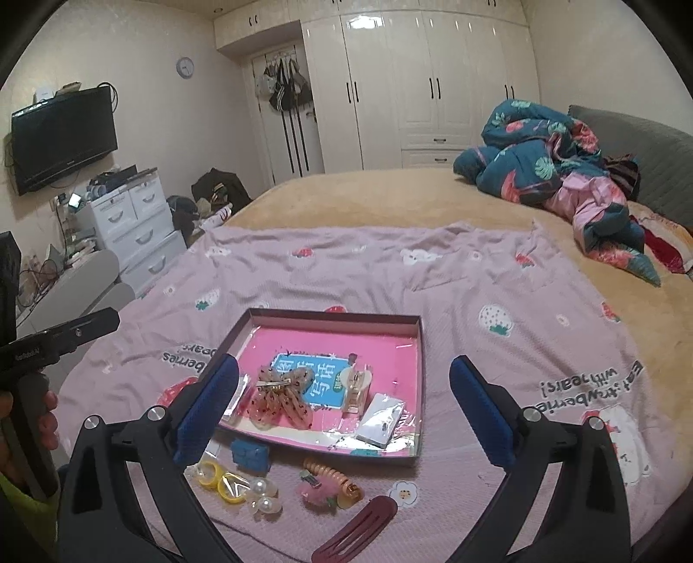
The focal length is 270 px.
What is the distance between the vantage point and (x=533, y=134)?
0.807 metres

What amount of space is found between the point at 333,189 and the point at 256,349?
1.058 metres

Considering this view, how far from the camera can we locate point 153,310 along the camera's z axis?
525mm

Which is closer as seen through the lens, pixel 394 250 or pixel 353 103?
pixel 394 250

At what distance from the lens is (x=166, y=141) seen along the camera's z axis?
161.1 centimetres

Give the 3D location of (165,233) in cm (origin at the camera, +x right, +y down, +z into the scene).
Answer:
(-111.3, -32.3, 136.9)

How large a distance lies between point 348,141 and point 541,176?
2036 millimetres

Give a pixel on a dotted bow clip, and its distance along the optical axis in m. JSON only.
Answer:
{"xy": [280, 396], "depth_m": 0.315}

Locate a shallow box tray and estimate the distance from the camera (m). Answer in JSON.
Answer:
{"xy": [333, 318], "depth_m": 0.435}

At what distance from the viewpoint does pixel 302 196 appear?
124.1 cm

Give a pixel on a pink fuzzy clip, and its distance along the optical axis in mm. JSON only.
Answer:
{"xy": [321, 494], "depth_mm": 199}

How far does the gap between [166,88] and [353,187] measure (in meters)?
1.997

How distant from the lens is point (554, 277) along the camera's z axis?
0.451 meters

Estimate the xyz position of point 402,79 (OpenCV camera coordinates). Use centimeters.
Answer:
(55.3, -194.4, 192.5)

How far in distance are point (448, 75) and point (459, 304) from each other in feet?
8.443

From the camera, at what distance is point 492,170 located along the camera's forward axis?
0.969m

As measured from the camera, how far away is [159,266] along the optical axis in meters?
1.326

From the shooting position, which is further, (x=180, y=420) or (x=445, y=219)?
(x=445, y=219)

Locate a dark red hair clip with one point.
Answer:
(360, 531)

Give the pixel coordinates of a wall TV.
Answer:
(65, 139)

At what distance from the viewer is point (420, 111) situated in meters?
2.085

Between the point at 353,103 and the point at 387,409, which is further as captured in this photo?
the point at 353,103
